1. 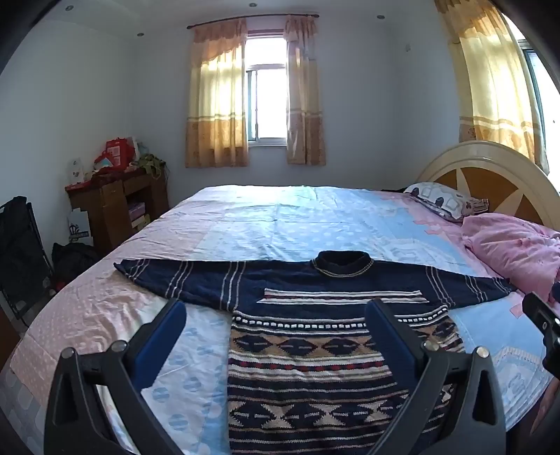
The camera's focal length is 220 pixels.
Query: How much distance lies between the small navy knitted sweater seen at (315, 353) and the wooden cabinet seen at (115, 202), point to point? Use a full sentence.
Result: A string stretched from the small navy knitted sweater seen at (315, 353) to the wooden cabinet seen at (115, 202) would measure 2017 millimeters.
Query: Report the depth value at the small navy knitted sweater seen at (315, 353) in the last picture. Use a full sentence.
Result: In camera coordinates, the small navy knitted sweater seen at (315, 353) in the last picture has a depth of 327 millimeters.
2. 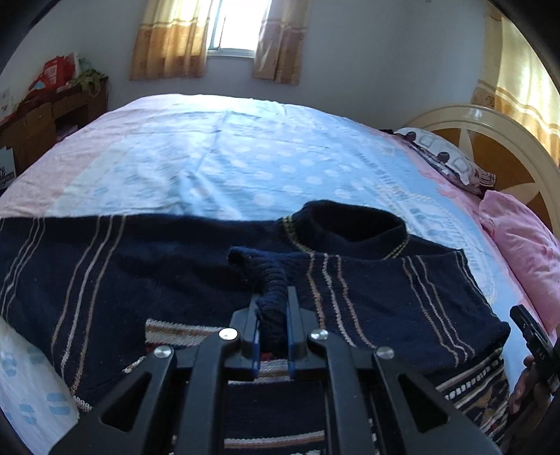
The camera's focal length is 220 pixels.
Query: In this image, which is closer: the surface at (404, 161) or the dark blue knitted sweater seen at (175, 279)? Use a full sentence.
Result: Measured from the camera, the closer of the surface at (404, 161) and the dark blue knitted sweater seen at (175, 279) is the dark blue knitted sweater seen at (175, 279).
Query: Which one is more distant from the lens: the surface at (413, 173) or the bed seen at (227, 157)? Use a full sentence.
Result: Measured from the camera, the farther of the surface at (413, 173) and the bed seen at (227, 157) is the surface at (413, 173).
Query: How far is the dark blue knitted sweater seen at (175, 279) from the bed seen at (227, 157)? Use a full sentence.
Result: Measured point to point, the dark blue knitted sweater seen at (175, 279) and the bed seen at (227, 157) are 282 millimeters apart.
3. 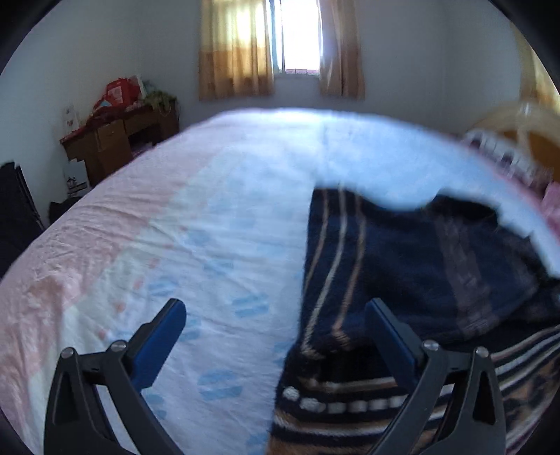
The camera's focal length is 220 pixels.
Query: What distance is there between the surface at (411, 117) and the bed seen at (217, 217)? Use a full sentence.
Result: A straight line from the surface at (411, 117) to the bed seen at (217, 217) would be 2242 millimeters long.
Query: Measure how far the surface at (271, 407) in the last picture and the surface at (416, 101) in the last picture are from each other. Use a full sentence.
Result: Measured point to point, the surface at (271, 407) in the last picture and the surface at (416, 101) in the last picture are 2412 millimeters apart.
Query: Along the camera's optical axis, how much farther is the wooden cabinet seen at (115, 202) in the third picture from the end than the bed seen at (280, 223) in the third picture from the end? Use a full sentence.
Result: Behind the bed seen at (280, 223) in the third picture from the end, at a greater camera distance, sits the wooden cabinet seen at (115, 202) in the third picture from the end, by 660 millimeters.
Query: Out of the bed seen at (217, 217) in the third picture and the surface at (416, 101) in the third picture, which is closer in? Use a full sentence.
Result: For the bed seen at (217, 217) in the third picture versus the surface at (416, 101) in the third picture, closer to the camera is the bed seen at (217, 217) in the third picture.
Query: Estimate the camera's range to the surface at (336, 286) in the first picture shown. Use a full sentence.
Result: The distance between the lens and the surface at (336, 286) in the first picture shown is 498 millimeters.
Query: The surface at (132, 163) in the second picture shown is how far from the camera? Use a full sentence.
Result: The z-distance from the camera to the surface at (132, 163) in the second picture shown is 318 millimeters.
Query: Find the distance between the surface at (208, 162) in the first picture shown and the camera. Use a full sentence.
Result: Seen from the camera, the surface at (208, 162) in the first picture shown lies at a depth of 2272 millimeters.
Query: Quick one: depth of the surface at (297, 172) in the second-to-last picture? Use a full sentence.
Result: The distance between the camera and the surface at (297, 172) in the second-to-last picture comes out to 382 millimeters.
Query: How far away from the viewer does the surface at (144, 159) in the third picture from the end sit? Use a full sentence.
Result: Along the camera's viewing axis, the surface at (144, 159) in the third picture from the end is 2109 millimeters out.
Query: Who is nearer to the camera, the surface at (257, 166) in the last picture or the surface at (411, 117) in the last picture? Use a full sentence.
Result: Checking the surface at (257, 166) in the last picture against the surface at (411, 117) in the last picture, the one with less depth is the surface at (257, 166) in the last picture.
